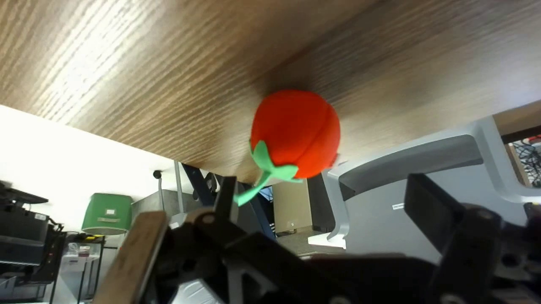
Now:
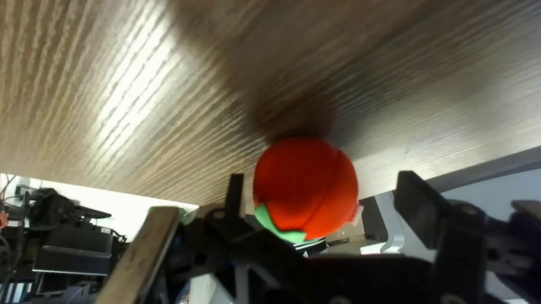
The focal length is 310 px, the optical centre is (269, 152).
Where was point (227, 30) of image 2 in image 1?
out of view
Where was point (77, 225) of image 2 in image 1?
[7, 210]
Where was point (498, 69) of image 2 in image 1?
[457, 41]
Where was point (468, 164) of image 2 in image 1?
[422, 133]
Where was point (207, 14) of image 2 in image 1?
out of view
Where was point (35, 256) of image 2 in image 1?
out of view
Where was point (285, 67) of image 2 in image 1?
[301, 16]
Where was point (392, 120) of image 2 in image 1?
[372, 81]
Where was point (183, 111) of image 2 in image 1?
[203, 50]
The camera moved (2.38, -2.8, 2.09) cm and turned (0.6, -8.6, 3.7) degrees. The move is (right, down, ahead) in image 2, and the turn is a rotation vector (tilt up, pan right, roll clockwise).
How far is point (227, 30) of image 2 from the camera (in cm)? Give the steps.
In image 1: out of view, so can't triangulate
Depth by eye ~ 9.2 cm
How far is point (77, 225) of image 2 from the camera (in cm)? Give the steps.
In image 1: (7, 210)
Lens distortion: small
Corrected for the turn = (7, 210) rotated by (-0.6, 8.6, -3.7) degrees = (82, 221)
Disparity in x = 82 - 77 = 5 px, too small to triangulate
Depth by eye ~ 238.7 cm
